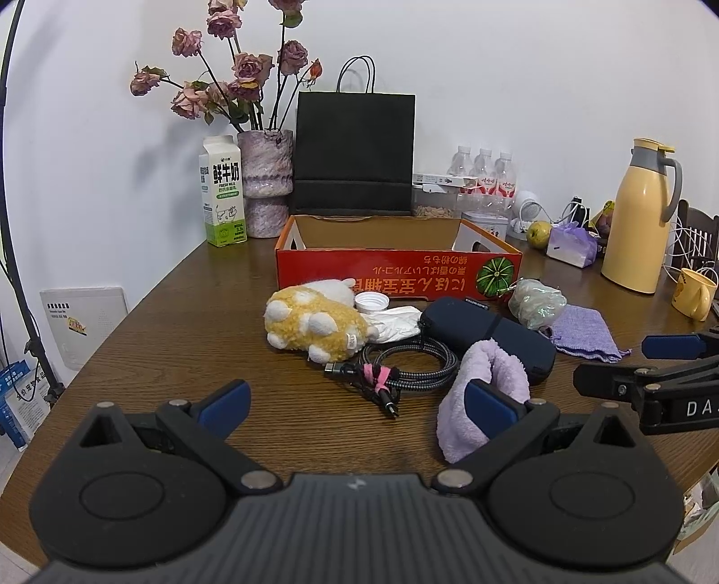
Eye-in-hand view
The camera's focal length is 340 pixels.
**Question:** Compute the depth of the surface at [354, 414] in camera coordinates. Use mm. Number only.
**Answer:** 248

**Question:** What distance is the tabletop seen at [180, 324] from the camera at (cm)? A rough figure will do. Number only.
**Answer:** 36

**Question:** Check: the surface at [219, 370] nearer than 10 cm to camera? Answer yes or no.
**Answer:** No

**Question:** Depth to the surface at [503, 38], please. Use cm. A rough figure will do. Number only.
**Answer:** 63

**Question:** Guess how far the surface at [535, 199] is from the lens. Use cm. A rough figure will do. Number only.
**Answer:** 77

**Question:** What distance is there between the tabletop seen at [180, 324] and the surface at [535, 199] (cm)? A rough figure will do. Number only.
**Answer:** 85

